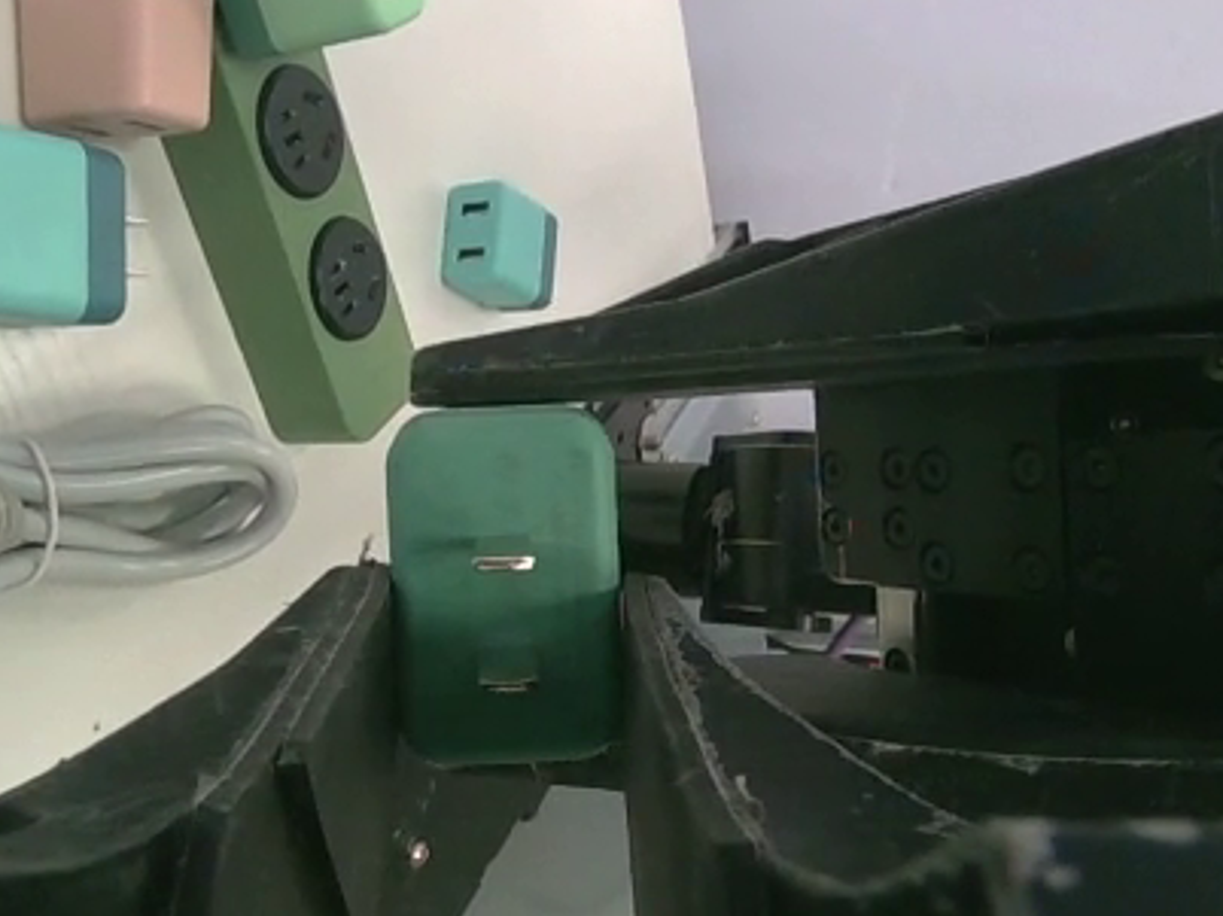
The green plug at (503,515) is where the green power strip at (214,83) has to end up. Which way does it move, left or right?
right
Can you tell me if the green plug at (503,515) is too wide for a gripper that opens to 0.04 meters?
nope
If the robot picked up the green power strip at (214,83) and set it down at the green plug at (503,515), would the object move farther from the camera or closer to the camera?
closer
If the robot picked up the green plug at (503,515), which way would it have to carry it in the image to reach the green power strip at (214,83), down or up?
up
